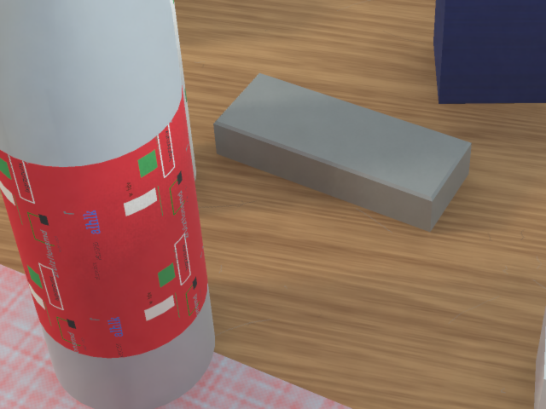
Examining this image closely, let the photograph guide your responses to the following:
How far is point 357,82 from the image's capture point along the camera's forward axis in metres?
0.679

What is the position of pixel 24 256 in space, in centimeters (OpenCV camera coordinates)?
(-10.0, 2.1, 47.2)

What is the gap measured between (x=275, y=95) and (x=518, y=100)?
0.137 m

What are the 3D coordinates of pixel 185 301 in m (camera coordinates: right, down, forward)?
(-0.037, 0.040, 0.493)

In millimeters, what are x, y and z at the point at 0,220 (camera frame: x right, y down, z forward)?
(-142, 8, 614)

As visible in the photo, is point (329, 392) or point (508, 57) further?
point (508, 57)

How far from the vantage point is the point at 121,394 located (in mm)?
513

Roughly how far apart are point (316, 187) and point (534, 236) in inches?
4.48

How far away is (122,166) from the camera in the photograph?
0.422m

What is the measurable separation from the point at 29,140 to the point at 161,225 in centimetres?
6.8

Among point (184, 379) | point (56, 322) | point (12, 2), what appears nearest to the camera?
point (12, 2)

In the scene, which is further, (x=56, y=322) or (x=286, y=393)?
(x=286, y=393)

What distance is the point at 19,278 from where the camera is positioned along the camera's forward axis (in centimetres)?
58.3

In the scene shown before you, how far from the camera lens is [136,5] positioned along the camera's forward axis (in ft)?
1.301

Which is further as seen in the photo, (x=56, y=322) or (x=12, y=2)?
(x=56, y=322)

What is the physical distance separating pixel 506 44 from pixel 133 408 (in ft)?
0.914

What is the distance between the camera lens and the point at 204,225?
0.604m

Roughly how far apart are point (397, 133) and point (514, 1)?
0.091 metres

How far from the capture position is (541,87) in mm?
650

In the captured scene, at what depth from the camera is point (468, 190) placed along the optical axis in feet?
2.009

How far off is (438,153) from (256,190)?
3.83 inches

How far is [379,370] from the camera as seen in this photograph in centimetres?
53.4

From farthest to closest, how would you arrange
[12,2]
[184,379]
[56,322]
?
1. [184,379]
2. [56,322]
3. [12,2]
